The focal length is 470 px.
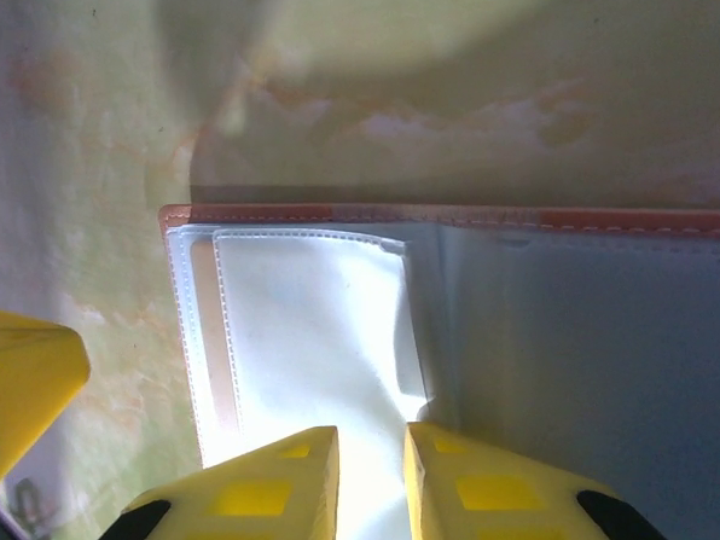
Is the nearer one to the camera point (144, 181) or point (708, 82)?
point (708, 82)

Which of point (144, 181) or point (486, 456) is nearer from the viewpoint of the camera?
point (486, 456)

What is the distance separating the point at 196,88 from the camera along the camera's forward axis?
0.119 metres

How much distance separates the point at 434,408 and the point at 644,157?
5.8cm

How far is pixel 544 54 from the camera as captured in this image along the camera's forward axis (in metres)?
0.071

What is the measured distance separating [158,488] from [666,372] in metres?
0.076

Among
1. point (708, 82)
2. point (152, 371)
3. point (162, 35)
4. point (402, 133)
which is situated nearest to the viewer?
point (708, 82)

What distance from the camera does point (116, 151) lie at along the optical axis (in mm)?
148

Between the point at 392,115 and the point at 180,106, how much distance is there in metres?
0.066

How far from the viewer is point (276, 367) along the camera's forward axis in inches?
4.68

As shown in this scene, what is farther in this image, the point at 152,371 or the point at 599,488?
the point at 152,371

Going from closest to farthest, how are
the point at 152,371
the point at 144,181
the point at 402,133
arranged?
1. the point at 402,133
2. the point at 144,181
3. the point at 152,371

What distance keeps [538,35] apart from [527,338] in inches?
1.92

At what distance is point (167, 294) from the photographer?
149 mm

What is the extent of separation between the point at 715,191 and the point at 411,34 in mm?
54

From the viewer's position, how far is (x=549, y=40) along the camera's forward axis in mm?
70

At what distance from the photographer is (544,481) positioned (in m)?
0.067

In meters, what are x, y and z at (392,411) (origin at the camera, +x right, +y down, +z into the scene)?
(0.007, 0.030, 0.100)

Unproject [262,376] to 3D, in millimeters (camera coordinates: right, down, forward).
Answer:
(-25, 28, 123)

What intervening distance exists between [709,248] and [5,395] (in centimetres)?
14.0

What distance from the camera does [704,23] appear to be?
0.059 metres

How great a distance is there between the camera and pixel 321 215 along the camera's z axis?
0.103 metres

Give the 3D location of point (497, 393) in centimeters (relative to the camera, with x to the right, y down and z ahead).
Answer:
(2.5, 2.2, 8.6)
